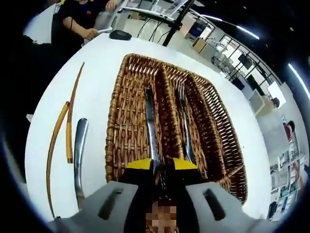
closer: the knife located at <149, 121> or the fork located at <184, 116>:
the knife
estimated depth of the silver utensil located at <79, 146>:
109 millimeters
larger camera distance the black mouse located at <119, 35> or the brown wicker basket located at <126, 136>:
the black mouse
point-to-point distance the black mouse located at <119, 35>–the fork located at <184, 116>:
404 millimeters
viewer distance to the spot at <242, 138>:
306 millimeters
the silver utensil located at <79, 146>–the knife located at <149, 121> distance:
126 millimeters
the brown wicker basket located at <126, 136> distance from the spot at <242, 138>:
418 millimeters
